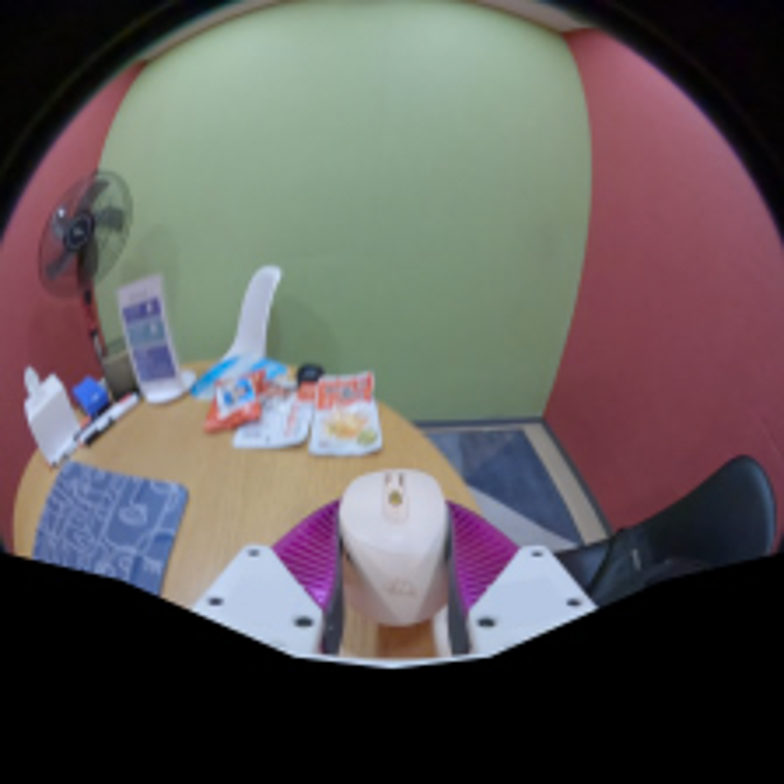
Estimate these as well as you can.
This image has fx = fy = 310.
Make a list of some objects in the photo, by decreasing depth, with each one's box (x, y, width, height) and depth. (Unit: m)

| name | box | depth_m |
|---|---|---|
| white plastic chair | [224, 266, 60, 91] | 0.827 |
| black round object | [298, 364, 28, 21] | 0.463 |
| white sign stand | [119, 276, 77, 126] | 0.389 |
| snack package | [308, 371, 74, 84] | 0.388 |
| snack package | [234, 378, 81, 70] | 0.374 |
| snack package | [203, 371, 63, 63] | 0.372 |

